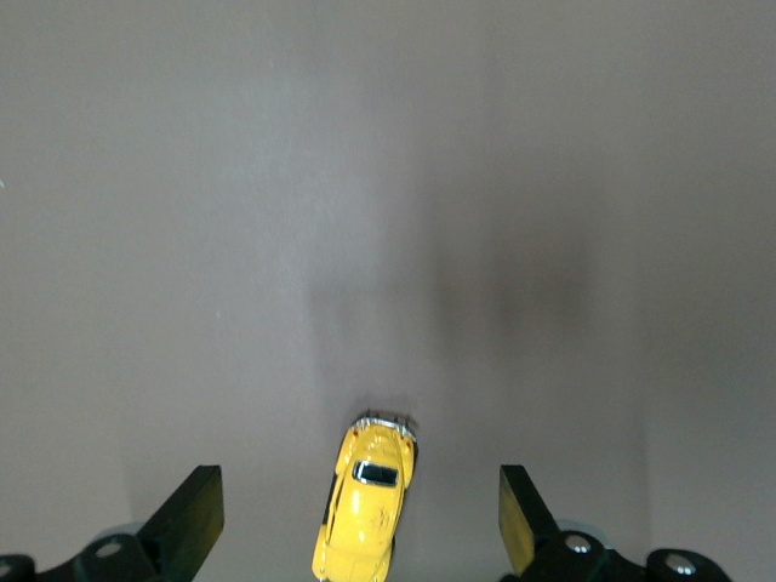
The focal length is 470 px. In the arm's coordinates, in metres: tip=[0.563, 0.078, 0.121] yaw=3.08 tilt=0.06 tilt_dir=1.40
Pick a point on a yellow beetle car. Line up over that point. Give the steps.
Yellow beetle car: at (378, 451)
Going straight down, the gripper lands at: (376, 368)
Offset right in the picture: about 0.002 m
Offset up in the picture: about -0.042 m
Picture right, in the arm's axes = (cos(yaw), sin(yaw)) = (cos(3.08), sin(3.08)) = (-0.998, 0.062)
Picture up, in the arm's axes = (-sin(yaw), cos(yaw)) = (-0.062, -0.998)
Move = offset right * picture right + offset up * picture up = 0.002 * (-0.998, 0.062) + (-0.042) * (-0.062, -0.998) = (0.001, 0.042) m
Target = tip + move = (0.563, 0.078) + (0.001, 0.042) = (0.564, 0.120) m
Length of the move = sqrt(0.001^2 + 0.042^2) = 0.042 m
Lined up before the move (within 0.02 m)? 0.042 >= 0.02, so no
